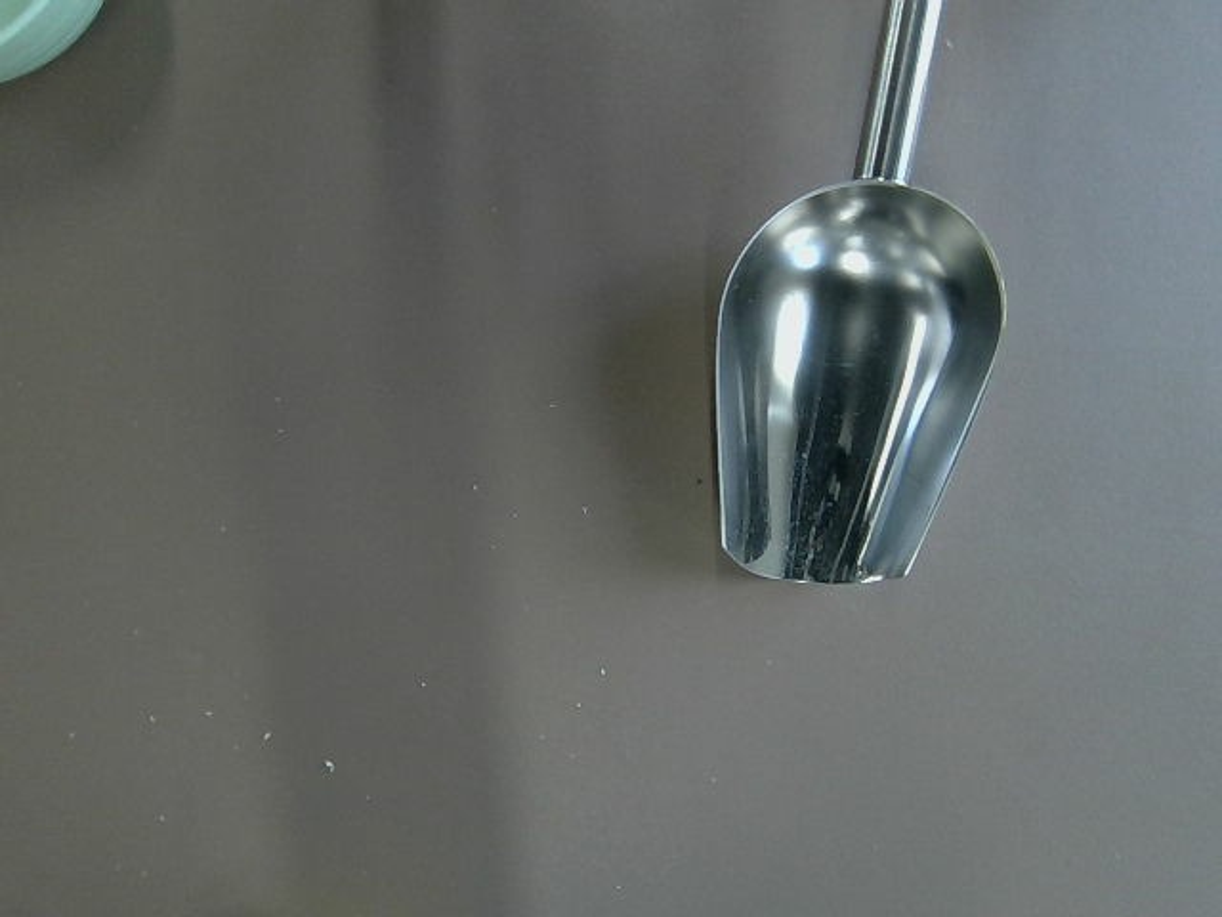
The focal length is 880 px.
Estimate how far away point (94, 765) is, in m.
0.346
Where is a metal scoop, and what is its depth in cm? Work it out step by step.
Pixel: (863, 304)
Edge pixels: (726, 291), (1003, 291)
Span in the image = 1003 − 726 = 277 px
Actual span ≈ 9.1 cm
Depth = focal length × actual span / span in the image = 880 × 9.1 / 277 = 28.9 cm
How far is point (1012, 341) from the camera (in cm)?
34.0
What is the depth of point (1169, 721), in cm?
34.7
